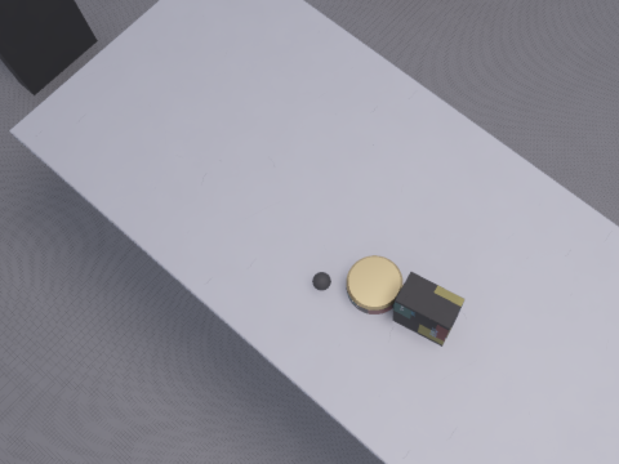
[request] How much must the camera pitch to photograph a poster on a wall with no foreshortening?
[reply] about 69 deg
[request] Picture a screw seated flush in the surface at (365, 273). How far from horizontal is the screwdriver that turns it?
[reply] about 90 deg
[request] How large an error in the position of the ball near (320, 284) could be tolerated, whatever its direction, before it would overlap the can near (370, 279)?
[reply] about 2.3 centimetres
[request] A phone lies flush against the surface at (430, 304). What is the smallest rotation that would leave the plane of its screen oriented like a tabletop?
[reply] about 0 deg
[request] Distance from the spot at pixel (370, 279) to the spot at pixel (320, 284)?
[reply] about 7.6 centimetres
